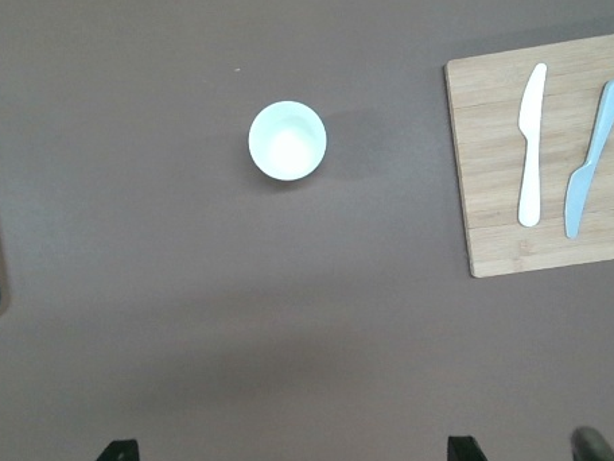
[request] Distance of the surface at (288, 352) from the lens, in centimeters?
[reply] Roughly 60.3 centimeters.
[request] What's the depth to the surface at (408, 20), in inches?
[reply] Looks like 22.7 inches.
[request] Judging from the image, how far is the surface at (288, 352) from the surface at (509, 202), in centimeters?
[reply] I'd say 30.1 centimeters.
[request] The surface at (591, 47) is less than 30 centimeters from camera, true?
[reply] nope
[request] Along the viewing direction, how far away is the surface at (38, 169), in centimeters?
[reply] Close to 62.2 centimeters.
